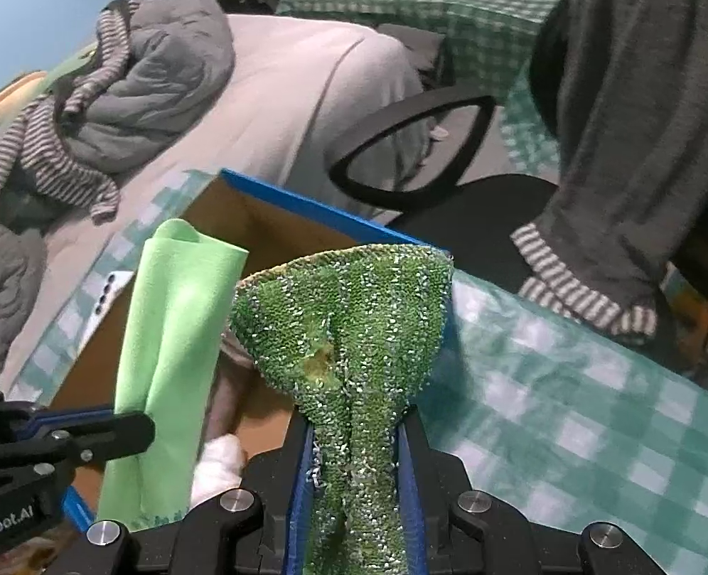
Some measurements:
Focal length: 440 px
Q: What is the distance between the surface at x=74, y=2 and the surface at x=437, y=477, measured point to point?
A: 2.288m
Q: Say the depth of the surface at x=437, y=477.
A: 0.082m
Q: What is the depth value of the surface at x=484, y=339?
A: 0.350m
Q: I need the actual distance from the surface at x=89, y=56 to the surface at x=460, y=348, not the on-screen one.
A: 1.539m
